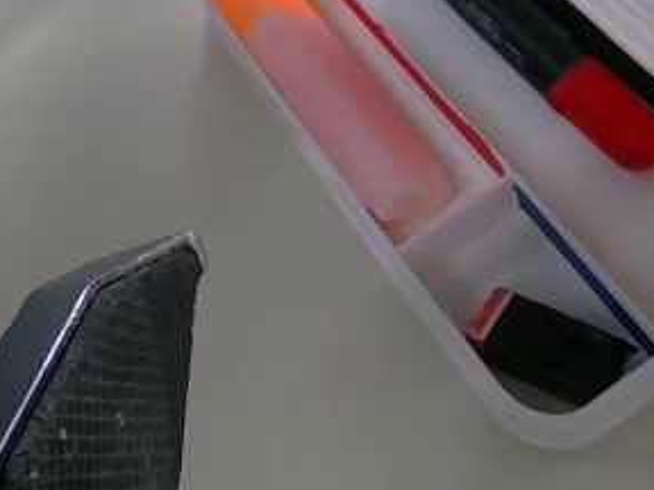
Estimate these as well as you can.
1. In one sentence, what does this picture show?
It shows a close-up of a divided white tray holding pen-like items, with a dark gripper finger nearby.
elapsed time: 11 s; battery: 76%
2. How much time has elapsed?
11 s
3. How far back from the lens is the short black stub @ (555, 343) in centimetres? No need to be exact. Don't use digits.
Twenty-one centimetres.
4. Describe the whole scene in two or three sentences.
A white plastic tray with compartments sits on a pale grey surface, holding a pale pink and orange object, a short black piece with a red end, and a dark pen-like item with a red end. Red and blue strips run along parts of the tray. A dark, textured gripper finger reaches in from the lower left.
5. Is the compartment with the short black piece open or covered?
Open at the top
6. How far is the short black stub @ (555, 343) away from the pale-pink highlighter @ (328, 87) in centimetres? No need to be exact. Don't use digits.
Ten centimetres.
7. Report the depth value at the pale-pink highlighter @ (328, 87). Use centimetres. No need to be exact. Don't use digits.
Twenty-five centimetres.
